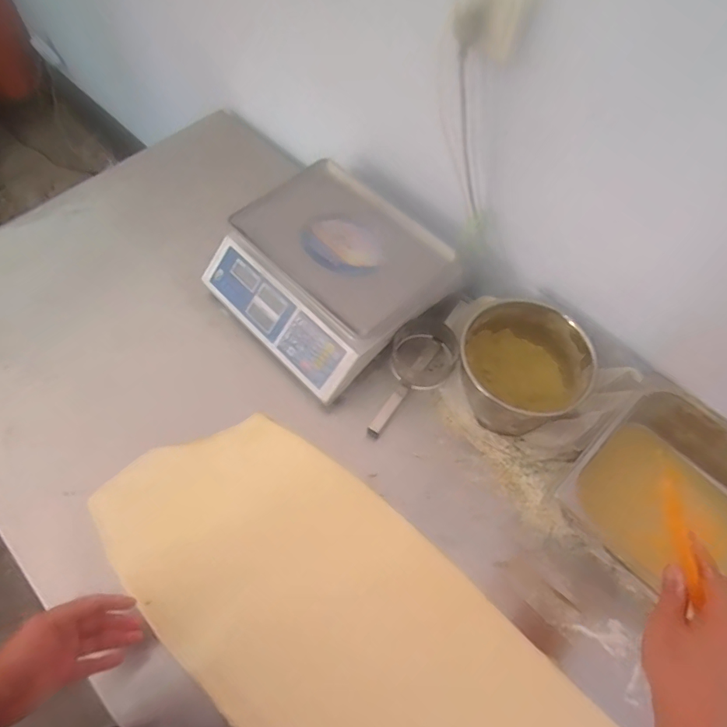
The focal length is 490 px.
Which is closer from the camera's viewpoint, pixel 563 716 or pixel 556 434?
pixel 563 716

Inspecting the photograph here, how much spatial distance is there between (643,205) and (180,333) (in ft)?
2.543

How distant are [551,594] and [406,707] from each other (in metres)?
0.242

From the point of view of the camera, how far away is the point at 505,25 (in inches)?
22.02

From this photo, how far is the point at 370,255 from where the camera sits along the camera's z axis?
0.816 m

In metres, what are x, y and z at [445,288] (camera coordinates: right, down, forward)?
(0.136, -0.125, 0.818)

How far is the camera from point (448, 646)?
0.655m

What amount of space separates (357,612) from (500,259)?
1.888 feet

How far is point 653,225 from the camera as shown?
66.8 cm

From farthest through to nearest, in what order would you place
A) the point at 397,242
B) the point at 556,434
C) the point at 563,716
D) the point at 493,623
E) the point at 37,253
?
1. the point at 37,253
2. the point at 397,242
3. the point at 556,434
4. the point at 493,623
5. the point at 563,716

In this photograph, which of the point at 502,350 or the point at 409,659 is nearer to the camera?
the point at 409,659

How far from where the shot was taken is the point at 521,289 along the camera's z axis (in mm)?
814

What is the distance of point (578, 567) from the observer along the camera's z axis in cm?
69.1

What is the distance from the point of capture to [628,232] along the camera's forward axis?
0.688 meters

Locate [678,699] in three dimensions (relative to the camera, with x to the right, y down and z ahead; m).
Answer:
(0.257, 0.274, 0.402)

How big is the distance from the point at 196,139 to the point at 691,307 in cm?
100.8

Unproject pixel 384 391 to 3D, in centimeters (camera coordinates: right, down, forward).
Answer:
(3.5, 4.5, 79.7)

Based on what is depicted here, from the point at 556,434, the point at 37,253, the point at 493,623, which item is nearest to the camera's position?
the point at 493,623

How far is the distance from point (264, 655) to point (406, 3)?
5.649 ft

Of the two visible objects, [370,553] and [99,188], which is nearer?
[370,553]

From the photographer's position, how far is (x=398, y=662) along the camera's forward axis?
647 mm

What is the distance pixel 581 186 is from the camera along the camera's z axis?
688mm

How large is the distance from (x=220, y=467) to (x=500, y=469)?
1.399 feet
